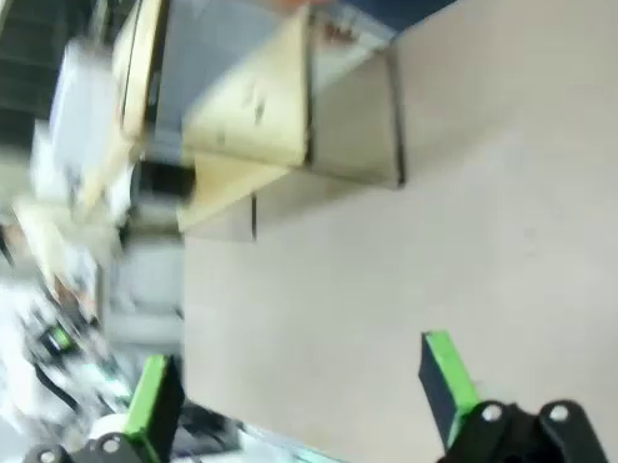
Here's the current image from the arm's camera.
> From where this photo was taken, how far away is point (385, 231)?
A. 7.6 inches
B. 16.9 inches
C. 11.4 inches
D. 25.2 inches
D
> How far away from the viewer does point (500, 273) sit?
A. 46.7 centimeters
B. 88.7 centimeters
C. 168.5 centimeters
A
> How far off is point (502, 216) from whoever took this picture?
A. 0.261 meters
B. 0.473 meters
B
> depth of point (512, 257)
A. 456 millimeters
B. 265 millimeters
A
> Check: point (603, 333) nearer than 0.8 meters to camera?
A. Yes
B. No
A
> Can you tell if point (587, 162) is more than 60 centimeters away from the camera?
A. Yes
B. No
B
